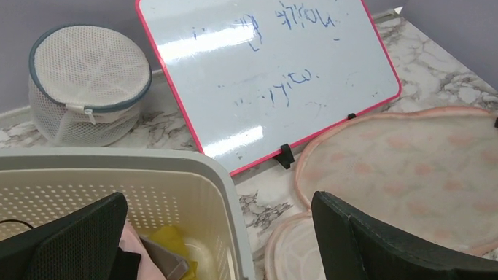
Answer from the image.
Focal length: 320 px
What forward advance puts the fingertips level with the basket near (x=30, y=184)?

around 3.8 inches

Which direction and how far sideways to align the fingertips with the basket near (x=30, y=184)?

7.5 inches to the left

